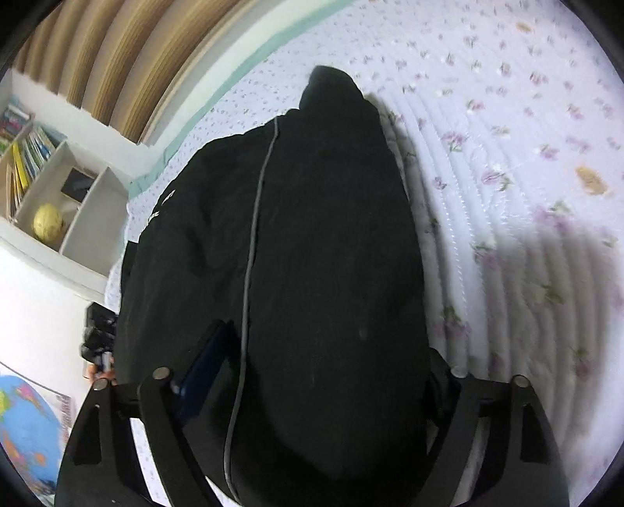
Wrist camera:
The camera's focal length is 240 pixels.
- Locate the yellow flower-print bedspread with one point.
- not in view
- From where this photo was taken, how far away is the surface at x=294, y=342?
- about 9.5cm
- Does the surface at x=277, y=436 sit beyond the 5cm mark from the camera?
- yes
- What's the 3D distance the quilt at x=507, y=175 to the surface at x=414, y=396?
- about 11.6cm
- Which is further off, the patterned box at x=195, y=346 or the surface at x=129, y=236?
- not in the image
